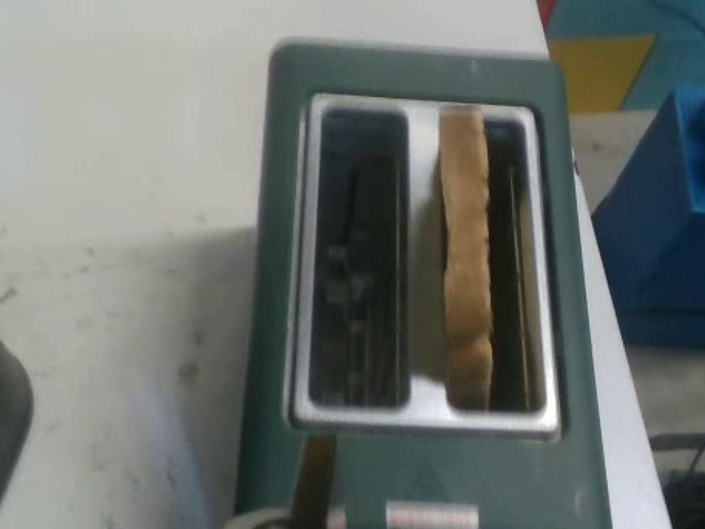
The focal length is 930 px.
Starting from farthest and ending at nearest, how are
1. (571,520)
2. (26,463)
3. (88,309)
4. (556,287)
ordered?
1. (88,309)
2. (26,463)
3. (556,287)
4. (571,520)

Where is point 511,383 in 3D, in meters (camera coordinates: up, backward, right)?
(-0.045, -0.348, 0.060)

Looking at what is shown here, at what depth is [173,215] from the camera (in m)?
0.532

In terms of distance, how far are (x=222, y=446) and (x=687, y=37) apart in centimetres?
94.4

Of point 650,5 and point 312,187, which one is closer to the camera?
point 312,187

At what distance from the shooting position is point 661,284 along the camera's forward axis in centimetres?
99.6

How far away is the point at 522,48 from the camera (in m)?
0.615

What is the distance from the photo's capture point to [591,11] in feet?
3.698

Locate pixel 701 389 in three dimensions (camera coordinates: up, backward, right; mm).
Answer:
(-151, -1117, 419)

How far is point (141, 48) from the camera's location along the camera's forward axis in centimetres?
58.6

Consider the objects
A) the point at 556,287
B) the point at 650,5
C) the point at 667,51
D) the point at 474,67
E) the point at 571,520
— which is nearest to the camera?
the point at 571,520

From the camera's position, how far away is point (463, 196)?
30.3cm

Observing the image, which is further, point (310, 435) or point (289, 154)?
point (289, 154)

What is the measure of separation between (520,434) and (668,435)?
2.725 feet

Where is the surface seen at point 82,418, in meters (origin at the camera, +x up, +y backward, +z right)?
(-0.078, -0.470, -0.135)

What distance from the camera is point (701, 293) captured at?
101.4cm

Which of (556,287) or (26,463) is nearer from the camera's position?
(556,287)

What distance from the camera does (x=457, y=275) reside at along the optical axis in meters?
0.296

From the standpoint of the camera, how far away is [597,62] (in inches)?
47.78

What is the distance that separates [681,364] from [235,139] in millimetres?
764

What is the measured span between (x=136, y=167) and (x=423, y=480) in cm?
30.8

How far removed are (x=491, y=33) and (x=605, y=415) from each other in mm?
267

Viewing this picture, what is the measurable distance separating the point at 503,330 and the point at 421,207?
58mm
